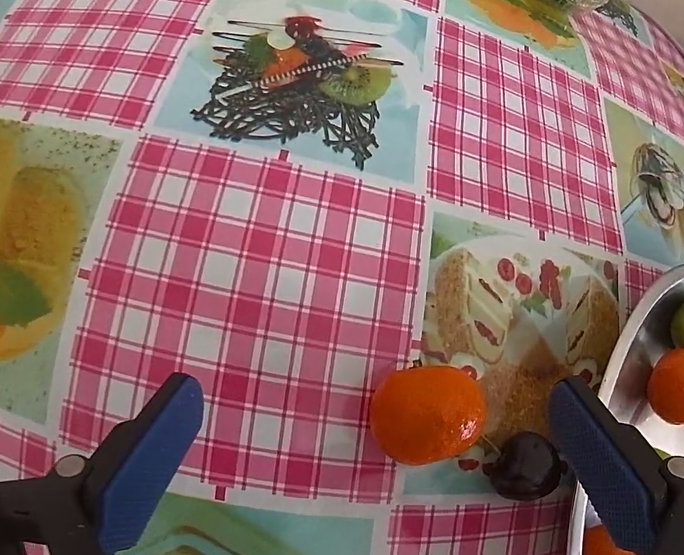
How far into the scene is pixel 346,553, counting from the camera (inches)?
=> About 5.2 in.
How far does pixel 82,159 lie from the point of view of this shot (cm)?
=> About 14.6 cm.
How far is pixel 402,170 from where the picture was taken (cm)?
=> About 17.7 cm.
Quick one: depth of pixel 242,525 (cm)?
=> About 12.7 cm.
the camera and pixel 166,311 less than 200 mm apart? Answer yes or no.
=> Yes.
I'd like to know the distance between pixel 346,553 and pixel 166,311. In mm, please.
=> About 109 mm.
